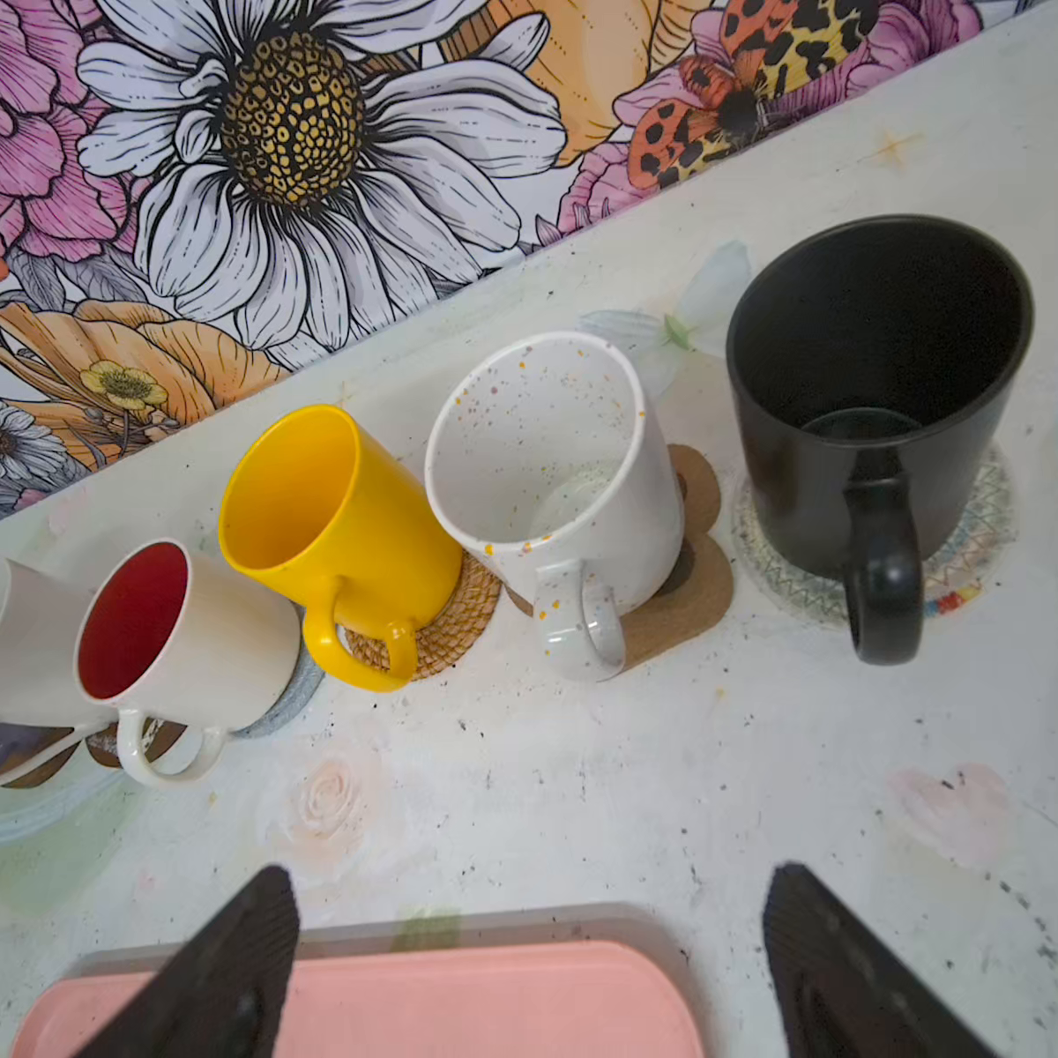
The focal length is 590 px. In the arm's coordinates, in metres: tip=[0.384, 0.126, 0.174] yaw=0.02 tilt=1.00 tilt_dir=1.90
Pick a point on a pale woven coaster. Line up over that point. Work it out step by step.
Pale woven coaster: at (984, 523)
Spot straight below the gripper: (707, 882)
Gap right in the picture: about 0.123 m
Gap up in the picture: about 0.118 m
Picture right, in the arm's axes = (cos(yaw), sin(yaw)) = (cos(0.02), sin(0.02)) = (1.000, 0.020)
Picture up, in the arm's axes = (-sin(yaw), cos(yaw)) = (-0.020, 1.000)
Move = gap right * picture right + gap up * picture up = 0.123 * (1.000, 0.020) + 0.118 * (-0.020, 1.000) = (0.121, 0.120) m
Target = tip + move = (0.384, 0.126) + (0.121, 0.120) = (0.505, 0.246) m
Length of the move = sqrt(0.121^2 + 0.120^2) = 0.170 m
Lined up to begin with (within 0.02 m)? 0.170 >= 0.02, so no
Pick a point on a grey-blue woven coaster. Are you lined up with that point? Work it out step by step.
Grey-blue woven coaster: at (301, 690)
Spot straight below the gripper: (707, 882)
Gap right in the picture: about -0.221 m
Gap up in the picture: about 0.095 m
Picture right, in the arm's axes = (cos(yaw), sin(yaw)) = (cos(0.02), sin(0.02)) = (1.000, 0.020)
Picture up, in the arm's axes = (-sin(yaw), cos(yaw)) = (-0.020, 1.000)
Move = gap right * picture right + gap up * picture up = -0.221 * (1.000, 0.020) + 0.095 * (-0.020, 1.000) = (-0.223, 0.091) m
Target = tip + move = (0.384, 0.126) + (-0.223, 0.091) = (0.161, 0.217) m
Length of the move = sqrt((-0.223)^2 + 0.091^2) = 0.241 m
Lined up (within 0.02 m)? 0.241 >= 0.02, so no
